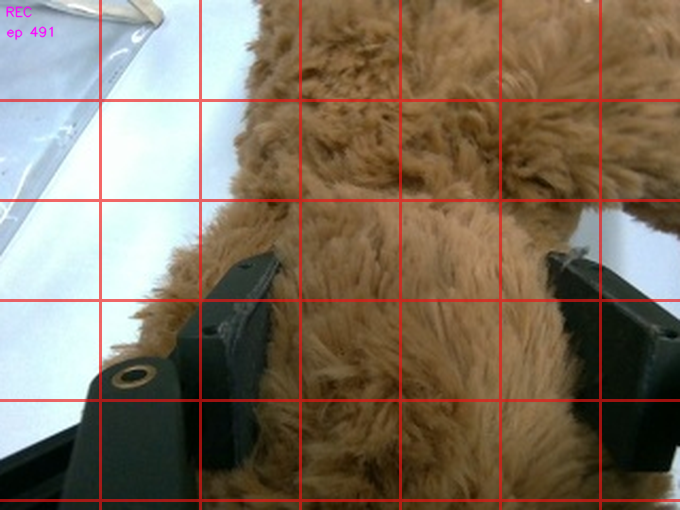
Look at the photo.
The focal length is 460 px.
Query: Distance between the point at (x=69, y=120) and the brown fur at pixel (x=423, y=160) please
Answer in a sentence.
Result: It's about 22.3 cm.
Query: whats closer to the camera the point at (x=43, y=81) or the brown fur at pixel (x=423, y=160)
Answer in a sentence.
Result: The brown fur at pixel (x=423, y=160) is closer to the camera.
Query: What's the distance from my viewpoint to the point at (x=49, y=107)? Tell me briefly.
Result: About 25.6 cm from the camera.
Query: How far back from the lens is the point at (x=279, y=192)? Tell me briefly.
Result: 11.7 cm, roughly.
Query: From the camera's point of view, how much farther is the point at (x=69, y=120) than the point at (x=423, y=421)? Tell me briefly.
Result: Close to 17.7 cm.
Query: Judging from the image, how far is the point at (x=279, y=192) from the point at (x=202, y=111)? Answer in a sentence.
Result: I'd say 15.6 cm.
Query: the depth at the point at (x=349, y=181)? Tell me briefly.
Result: Roughly 11.0 cm from the viewpoint.
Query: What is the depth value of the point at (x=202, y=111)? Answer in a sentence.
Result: The camera is 24.9 cm from the point at (x=202, y=111).
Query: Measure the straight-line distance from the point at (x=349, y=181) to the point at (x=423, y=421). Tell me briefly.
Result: About 5.8 cm.
